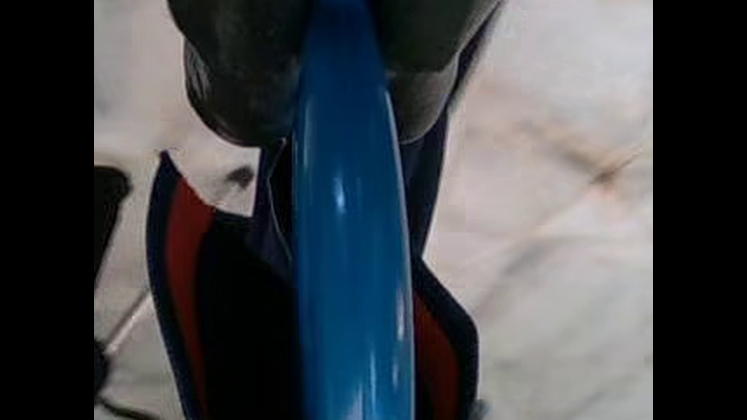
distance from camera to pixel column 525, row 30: 864 mm
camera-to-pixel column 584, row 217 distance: 1080 mm
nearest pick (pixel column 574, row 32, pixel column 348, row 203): Pixel column 348, row 203
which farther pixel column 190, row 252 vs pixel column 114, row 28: Pixel column 114, row 28
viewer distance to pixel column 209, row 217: 102 mm
